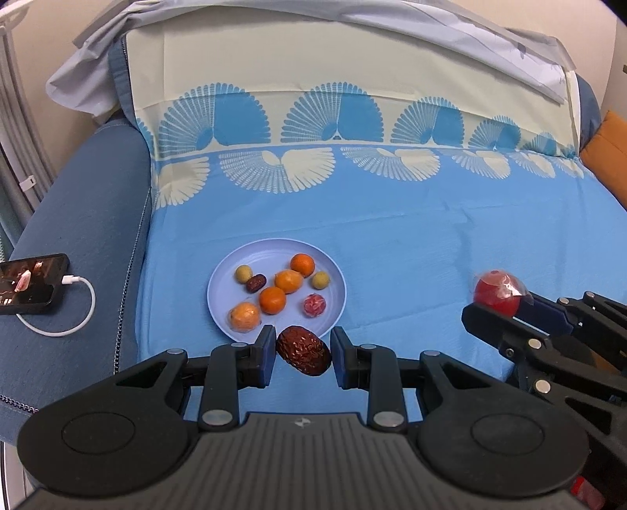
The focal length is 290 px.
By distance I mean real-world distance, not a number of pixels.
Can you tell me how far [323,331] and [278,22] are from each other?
25.30 inches

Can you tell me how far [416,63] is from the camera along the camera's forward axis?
23.70 inches

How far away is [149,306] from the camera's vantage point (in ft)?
1.284

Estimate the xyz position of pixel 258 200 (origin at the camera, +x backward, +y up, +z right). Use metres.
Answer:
(-0.579, 0.124, -0.095)

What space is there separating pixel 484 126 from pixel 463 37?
311 mm

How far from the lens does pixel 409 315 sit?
40.9 centimetres

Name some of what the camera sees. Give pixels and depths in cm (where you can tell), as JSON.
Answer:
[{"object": "phone", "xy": [31, 278]}, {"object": "wrinkled dark red date", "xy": [303, 350], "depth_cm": 13.6}, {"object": "pale blue plate", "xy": [336, 288], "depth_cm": 42.7}, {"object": "orange cushion", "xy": [607, 152]}]

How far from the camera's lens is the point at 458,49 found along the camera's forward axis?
56.5 centimetres

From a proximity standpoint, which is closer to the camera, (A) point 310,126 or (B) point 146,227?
(B) point 146,227

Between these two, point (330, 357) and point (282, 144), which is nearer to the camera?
point (330, 357)

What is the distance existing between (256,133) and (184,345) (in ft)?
1.640

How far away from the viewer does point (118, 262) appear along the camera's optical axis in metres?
0.368

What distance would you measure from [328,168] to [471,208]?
347 millimetres

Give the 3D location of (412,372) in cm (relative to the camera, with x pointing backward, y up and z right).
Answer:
(-9.3, -3.9, 3.8)

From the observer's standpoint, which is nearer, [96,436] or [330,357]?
[96,436]

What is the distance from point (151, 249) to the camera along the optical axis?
0.463 metres

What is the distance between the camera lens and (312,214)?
21.89 inches

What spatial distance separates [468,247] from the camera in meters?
0.501
